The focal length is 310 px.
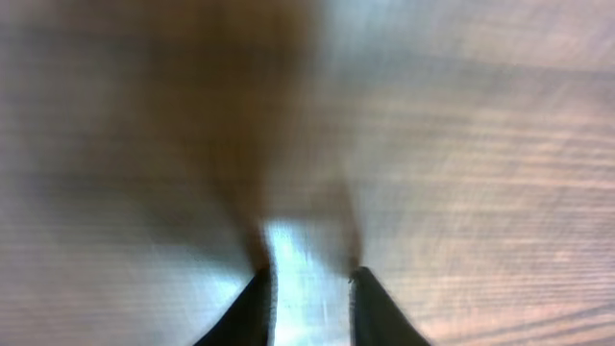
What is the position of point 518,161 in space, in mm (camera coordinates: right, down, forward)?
(61, -3, 91)

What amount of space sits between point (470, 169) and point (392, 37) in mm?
45

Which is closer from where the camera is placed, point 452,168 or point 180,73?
point 180,73

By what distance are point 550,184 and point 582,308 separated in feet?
0.243

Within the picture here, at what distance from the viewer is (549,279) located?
0.118 m

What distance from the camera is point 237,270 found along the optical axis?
0.309 feet

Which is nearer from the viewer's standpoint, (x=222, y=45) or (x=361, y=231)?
(x=222, y=45)

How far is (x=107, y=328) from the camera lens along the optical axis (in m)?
0.098

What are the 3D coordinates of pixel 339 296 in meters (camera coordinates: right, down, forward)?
(0.011, 0.042, 0.106)

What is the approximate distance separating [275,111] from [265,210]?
28 mm

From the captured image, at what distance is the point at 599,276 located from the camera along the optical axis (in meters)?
0.122

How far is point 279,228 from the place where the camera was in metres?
0.089

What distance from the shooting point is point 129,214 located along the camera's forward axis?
0.081 m

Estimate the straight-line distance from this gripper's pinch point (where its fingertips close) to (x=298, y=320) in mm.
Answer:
22

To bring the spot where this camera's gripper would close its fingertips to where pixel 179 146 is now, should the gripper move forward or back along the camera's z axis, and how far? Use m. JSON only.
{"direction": "back", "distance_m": 0.021}

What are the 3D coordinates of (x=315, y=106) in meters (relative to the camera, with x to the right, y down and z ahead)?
(0.002, -0.016, 0.075)

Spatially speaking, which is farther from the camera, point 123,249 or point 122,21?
point 123,249

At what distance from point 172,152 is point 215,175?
0.46 inches

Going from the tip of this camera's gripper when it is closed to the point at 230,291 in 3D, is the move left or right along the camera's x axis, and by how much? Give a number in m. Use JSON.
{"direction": "left", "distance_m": 0.024}

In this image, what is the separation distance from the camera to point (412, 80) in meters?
0.075

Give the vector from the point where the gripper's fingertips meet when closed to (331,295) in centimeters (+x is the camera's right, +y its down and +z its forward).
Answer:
(0.9, 0.7, 1.0)

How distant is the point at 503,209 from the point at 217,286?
9.3cm

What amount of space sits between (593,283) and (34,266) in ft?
0.632

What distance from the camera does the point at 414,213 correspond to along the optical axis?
94mm

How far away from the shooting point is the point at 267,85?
2.79 inches
